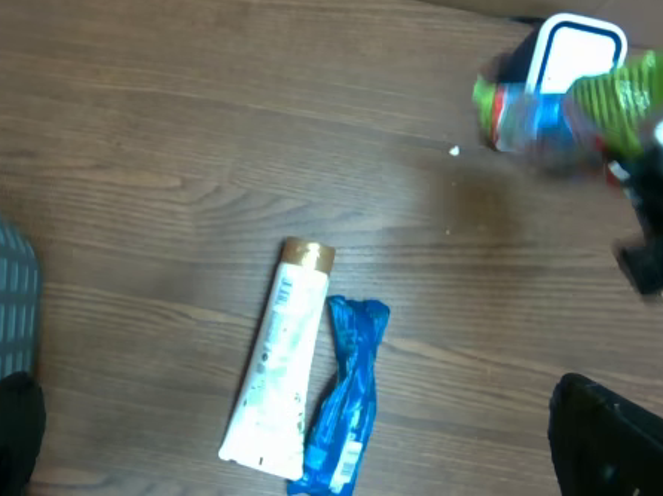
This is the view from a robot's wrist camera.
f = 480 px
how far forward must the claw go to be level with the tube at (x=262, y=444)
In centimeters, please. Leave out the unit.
23.3
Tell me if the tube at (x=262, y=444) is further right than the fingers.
nope
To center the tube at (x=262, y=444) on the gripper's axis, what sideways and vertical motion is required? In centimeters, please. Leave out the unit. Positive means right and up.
-2.4, -29.2
